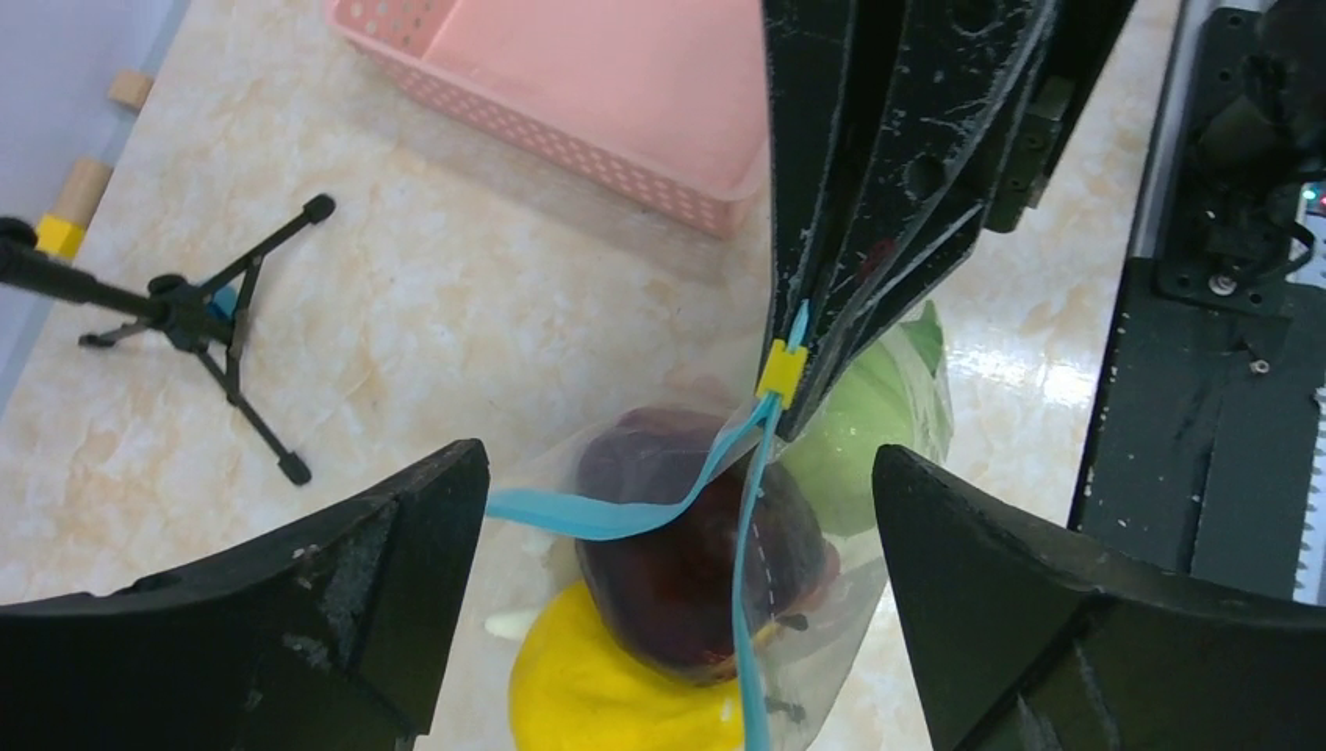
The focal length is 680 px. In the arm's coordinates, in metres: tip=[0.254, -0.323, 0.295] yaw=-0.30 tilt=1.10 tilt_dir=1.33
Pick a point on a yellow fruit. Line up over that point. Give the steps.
Yellow fruit: pixel (610, 695)
Spot straight below the gripper: (691, 476)
Error right in the image ≈ -0.028 m
Error up in the image ≈ -0.063 m
Image right, in the arm's axes = (cos(yaw), sin(yaw)) = (cos(-0.30), sin(-0.30)) = (0.955, -0.296)
Image up, in the arm's axes = (-sin(yaw), cos(yaw)) = (0.296, 0.955)
Move = error right × image right + error up × image up = -0.028 × (0.955, -0.296) + (-0.063) × (0.296, 0.955) = (-0.045, -0.052) m
New position = tip + move = (0.254, -0.323) + (-0.045, -0.052) = (0.209, -0.375) m
Distance to move = √((-0.045)² + (-0.052)²) = 0.069 m
Lined up before moving (within 0.02 m)? 0.069 ≥ 0.02, so no
